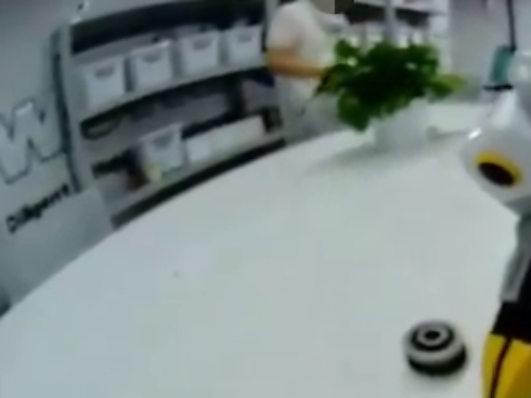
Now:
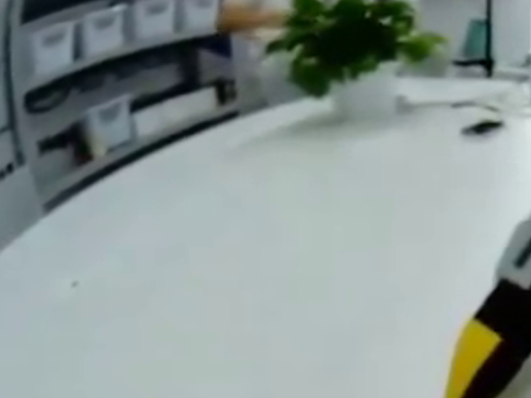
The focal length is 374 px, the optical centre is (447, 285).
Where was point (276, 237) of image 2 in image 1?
[337, 239]
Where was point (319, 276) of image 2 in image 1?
[369, 260]
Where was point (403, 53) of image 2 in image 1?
[431, 91]
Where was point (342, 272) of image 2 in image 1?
[383, 258]
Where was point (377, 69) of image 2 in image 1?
[409, 105]
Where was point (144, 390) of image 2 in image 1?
[253, 324]
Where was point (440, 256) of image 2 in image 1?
[448, 247]
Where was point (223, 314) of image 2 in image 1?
[306, 283]
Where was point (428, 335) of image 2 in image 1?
[433, 288]
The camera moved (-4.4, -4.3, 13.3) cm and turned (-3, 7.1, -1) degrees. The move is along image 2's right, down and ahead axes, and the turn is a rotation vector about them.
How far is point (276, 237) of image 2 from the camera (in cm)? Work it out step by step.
In image 1: (337, 239)
Lens distortion: too large to triangulate
Depth ~ 29.5 cm
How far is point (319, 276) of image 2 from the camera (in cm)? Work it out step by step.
In image 1: (369, 260)
Lens distortion: small
Without the rotation = (369, 260) rotated by (3, -7.1, 1) degrees = (319, 237)
Shift in y = 237 - 276 = -39 px
Pixels from centre = 237 - 285 = -48 px
Depth = (focal length * move down - pixels from centre * move ahead) / shift = (374 * (-4.3) - (-48) * 13.3) / (-39) = (-1608.2 - (-638.4)) / (-39) = -969.8 / (-39) = 24.9 cm
